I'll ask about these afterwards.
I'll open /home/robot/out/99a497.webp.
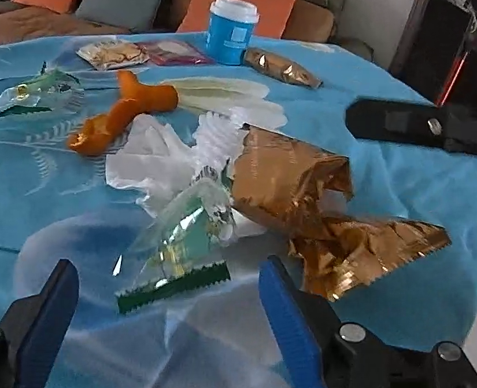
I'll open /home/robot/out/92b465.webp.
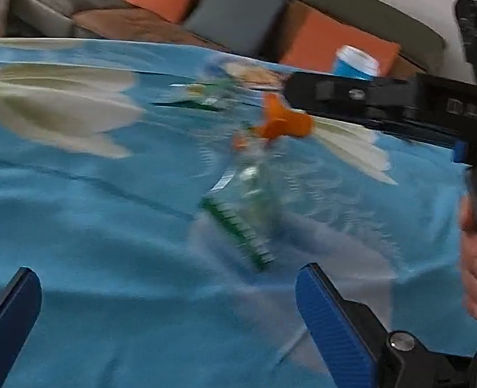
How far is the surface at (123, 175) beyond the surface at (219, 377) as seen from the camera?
About 71 mm.

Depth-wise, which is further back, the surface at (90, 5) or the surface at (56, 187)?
The surface at (90, 5).

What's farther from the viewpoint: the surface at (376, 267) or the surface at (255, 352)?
The surface at (376, 267).

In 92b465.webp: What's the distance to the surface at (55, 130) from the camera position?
About 219 mm.

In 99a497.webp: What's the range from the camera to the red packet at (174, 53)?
About 370 mm.

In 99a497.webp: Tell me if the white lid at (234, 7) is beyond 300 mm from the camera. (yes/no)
Yes.

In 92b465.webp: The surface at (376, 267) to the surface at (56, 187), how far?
About 218 mm.

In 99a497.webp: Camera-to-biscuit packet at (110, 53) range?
About 311 mm.

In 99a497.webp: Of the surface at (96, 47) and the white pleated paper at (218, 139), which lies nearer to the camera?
The white pleated paper at (218, 139).

